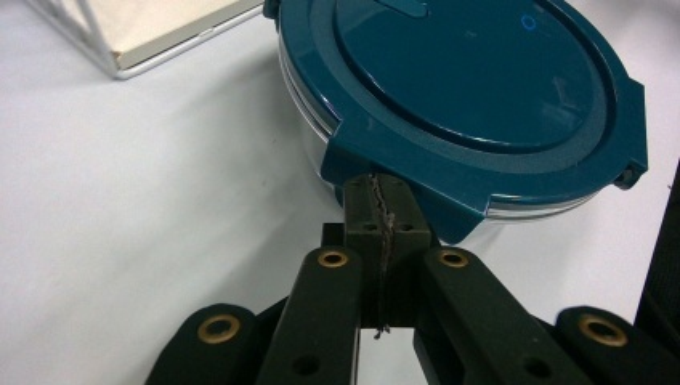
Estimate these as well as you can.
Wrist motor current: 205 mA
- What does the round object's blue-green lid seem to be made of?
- Glossy plastic
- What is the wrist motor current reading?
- 205 mA
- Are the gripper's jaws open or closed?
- The gripper's jaws are closed together.
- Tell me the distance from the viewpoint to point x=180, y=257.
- About 14.4 cm
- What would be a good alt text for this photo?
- A black robot gripper in front of a round container with a teal lid on a white surface.
